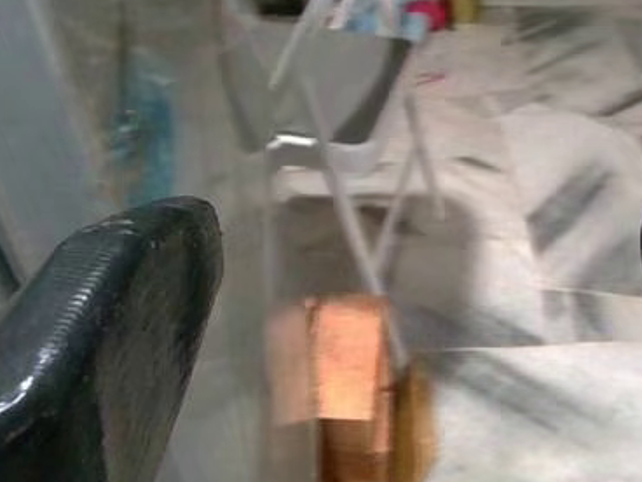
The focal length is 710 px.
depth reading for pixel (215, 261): 10.5 cm
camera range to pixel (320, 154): 92.7 cm
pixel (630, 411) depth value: 103.9 cm
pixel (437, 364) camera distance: 115.0 cm
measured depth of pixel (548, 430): 103.1 cm
